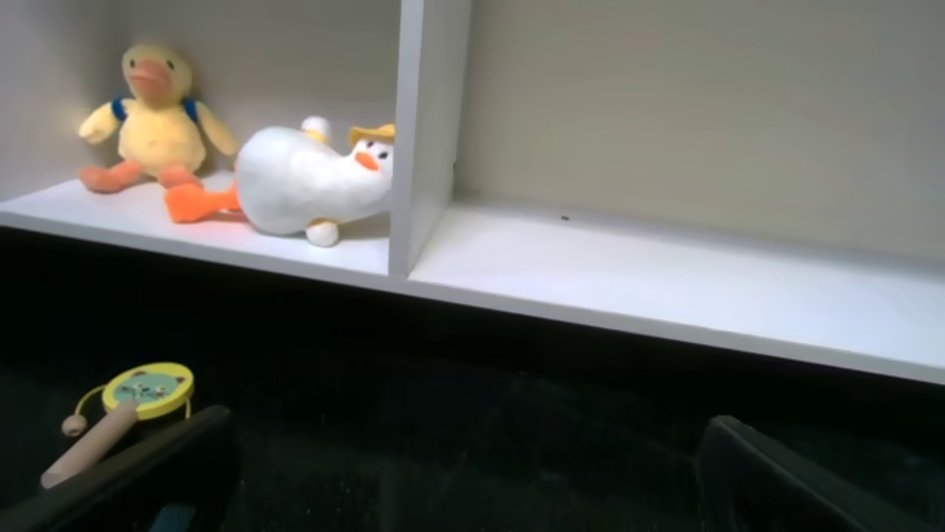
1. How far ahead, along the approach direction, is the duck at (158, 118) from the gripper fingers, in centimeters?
33.4 centimeters
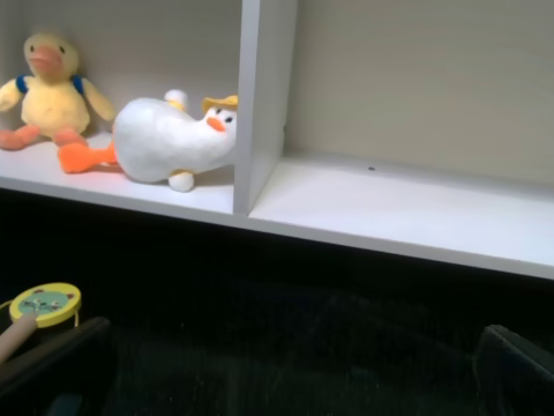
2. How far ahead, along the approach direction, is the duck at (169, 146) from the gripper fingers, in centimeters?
24.2 centimeters
